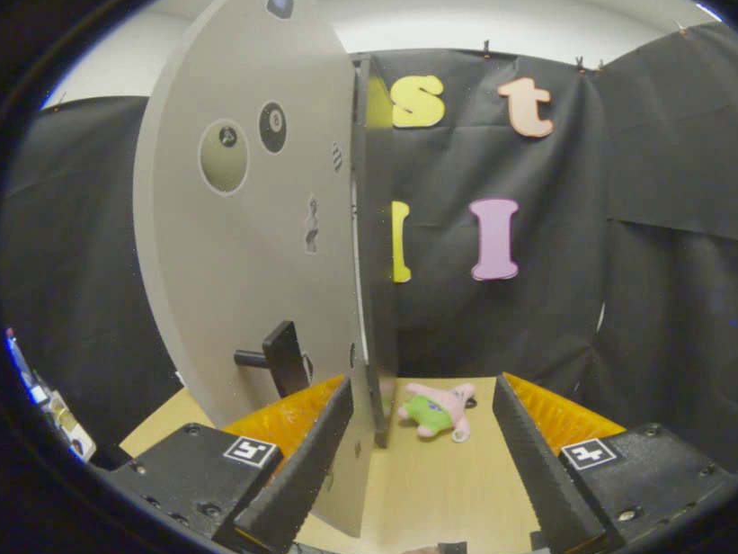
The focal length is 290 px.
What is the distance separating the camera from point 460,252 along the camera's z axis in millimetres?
867

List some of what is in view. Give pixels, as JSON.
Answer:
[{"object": "grey shoe cabinet door", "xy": [251, 236]}, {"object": "dark handle", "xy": [282, 359]}, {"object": "wooden table", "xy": [431, 488]}]

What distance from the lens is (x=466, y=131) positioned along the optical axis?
0.749 m

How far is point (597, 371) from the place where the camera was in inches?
28.20

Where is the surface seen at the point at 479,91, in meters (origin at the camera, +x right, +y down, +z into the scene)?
(0.319, -0.683, 0.687)

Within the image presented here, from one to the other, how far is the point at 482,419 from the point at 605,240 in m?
0.735

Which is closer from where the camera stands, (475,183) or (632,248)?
(632,248)

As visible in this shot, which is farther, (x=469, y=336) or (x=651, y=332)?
(x=469, y=336)

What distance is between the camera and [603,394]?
26.01 inches

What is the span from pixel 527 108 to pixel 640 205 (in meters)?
0.483

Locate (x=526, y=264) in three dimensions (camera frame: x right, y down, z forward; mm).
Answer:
(483, -41, 801)

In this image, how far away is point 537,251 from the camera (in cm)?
77.8

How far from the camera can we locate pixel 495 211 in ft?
2.599

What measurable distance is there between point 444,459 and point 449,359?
47.1 cm

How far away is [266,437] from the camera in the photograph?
0.313 feet

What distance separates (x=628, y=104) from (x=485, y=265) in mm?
755

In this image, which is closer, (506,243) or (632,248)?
(632,248)

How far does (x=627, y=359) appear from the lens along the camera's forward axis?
0.568 meters
